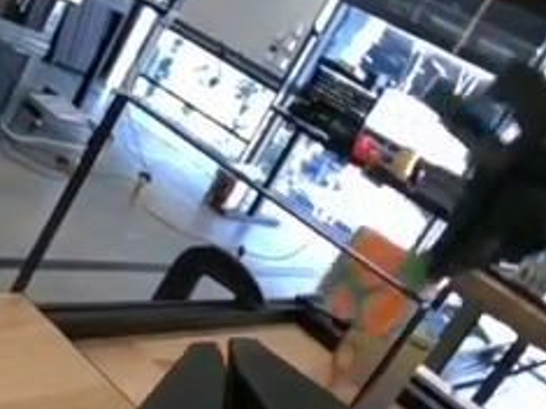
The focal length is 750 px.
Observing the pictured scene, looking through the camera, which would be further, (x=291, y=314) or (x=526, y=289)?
(x=526, y=289)

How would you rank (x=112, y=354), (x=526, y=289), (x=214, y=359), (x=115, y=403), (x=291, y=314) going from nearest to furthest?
(x=214, y=359)
(x=115, y=403)
(x=112, y=354)
(x=291, y=314)
(x=526, y=289)

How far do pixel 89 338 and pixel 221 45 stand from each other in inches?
162.63

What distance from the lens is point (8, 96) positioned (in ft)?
12.210

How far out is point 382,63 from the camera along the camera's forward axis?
4.397 m

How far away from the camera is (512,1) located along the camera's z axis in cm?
444.4

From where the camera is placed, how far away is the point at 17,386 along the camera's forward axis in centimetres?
34.6

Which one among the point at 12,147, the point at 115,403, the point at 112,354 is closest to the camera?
the point at 115,403

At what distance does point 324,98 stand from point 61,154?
151.9 cm

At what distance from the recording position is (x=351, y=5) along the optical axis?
14.806 ft

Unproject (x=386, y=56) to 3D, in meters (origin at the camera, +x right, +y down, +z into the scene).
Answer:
(0.607, -0.814, 4.386)

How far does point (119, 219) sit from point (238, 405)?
380.6 centimetres

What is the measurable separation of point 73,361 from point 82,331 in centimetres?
12.2

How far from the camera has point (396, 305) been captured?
2.126 ft

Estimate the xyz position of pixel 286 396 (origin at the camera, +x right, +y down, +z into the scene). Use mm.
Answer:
(1, 22, 85)

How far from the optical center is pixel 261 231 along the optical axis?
16.603 feet

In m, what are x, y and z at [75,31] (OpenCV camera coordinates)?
(-1.187, -1.033, 4.426)

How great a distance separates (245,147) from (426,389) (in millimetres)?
3704

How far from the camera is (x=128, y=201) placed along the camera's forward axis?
419.3 cm

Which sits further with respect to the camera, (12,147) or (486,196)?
(12,147)

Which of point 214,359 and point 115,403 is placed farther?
point 115,403

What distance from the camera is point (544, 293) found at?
2.332m

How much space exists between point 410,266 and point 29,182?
3.242m
